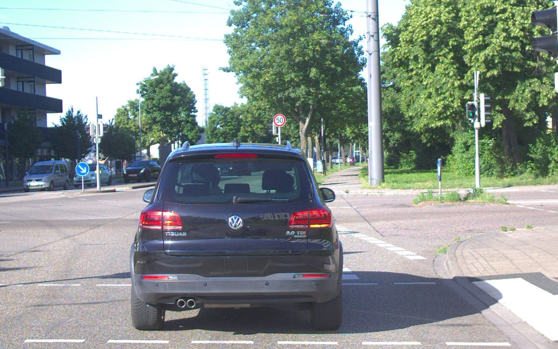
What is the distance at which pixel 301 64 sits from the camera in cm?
5848

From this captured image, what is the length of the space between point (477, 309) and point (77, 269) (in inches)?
244

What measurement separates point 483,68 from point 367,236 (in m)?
21.1

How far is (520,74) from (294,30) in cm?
1868

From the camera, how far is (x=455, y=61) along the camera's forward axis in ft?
131

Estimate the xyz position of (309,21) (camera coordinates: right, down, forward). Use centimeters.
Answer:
(160, -812, 5737)

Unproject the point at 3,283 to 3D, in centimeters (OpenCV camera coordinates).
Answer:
(-338, 133, 1323)

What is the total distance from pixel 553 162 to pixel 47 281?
100ft

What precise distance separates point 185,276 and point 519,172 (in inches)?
1409

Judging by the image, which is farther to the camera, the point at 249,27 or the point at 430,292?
the point at 249,27

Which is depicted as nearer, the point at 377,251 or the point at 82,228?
the point at 377,251

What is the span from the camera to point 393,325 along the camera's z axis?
10.0m

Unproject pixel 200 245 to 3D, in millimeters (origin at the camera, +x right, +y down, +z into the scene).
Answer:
(-621, 564, 8551)

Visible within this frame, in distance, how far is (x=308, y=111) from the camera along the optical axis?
200 ft

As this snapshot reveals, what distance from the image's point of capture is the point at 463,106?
40.2 m

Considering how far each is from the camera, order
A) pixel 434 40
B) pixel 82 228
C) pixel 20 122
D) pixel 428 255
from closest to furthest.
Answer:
pixel 428 255 → pixel 82 228 → pixel 434 40 → pixel 20 122

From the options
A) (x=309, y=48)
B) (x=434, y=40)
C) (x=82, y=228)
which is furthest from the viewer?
(x=309, y=48)

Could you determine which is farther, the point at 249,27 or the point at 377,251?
the point at 249,27

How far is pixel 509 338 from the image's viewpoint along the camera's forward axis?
30.4 ft

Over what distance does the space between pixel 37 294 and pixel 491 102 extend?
28193 millimetres

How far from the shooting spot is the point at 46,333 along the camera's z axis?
369 inches

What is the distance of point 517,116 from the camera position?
42668 millimetres

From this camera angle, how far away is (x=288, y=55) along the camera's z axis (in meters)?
59.2
